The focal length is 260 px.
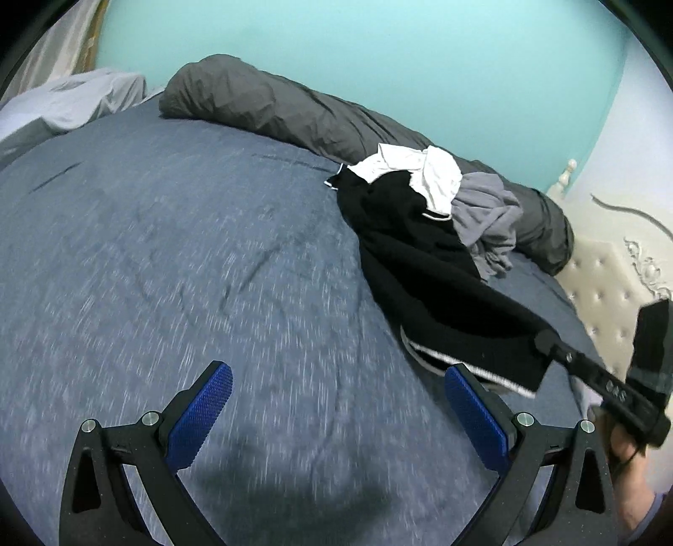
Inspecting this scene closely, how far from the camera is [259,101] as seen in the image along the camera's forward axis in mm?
619

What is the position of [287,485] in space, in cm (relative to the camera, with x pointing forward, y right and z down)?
(17.5, -4.5, 17.4)

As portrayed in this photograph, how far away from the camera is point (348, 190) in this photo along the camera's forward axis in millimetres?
587

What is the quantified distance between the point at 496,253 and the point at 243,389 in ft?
2.325

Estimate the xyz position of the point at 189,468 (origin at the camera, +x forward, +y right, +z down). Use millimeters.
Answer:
(150, -125, 153)

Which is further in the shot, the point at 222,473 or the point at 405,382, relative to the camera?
the point at 405,382

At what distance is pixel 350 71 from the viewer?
2.518 ft

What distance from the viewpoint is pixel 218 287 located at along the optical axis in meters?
0.284

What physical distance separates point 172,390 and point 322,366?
6.23 inches

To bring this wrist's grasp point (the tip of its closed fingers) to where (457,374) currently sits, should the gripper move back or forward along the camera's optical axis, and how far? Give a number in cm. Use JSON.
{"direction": "back", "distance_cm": 3.2}

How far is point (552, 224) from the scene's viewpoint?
760mm

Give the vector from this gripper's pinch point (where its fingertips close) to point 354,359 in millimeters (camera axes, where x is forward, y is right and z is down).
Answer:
(162, 20, 50)

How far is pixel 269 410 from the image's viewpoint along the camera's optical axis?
0.710 ft

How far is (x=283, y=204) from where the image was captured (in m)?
0.464

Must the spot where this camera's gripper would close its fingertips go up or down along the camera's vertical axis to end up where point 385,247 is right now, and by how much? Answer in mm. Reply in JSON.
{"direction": "up", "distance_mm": 94}

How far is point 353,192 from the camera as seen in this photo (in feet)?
1.890

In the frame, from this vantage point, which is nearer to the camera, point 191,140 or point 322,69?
point 191,140

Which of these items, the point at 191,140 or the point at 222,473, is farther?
the point at 191,140

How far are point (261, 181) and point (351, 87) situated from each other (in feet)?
2.264

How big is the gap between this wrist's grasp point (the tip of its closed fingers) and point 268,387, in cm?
13.6

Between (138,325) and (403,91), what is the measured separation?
1121 mm

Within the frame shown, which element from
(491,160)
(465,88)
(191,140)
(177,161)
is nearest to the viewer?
(177,161)

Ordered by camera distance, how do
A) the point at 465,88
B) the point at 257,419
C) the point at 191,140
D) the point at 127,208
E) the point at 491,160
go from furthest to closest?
1. the point at 491,160
2. the point at 465,88
3. the point at 191,140
4. the point at 127,208
5. the point at 257,419

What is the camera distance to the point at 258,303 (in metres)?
0.294

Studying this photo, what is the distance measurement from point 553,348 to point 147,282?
0.417 m

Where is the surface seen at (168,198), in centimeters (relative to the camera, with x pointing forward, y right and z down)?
(35.2, -28.7, -14.7)

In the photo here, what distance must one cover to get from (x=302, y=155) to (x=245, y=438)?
0.702m
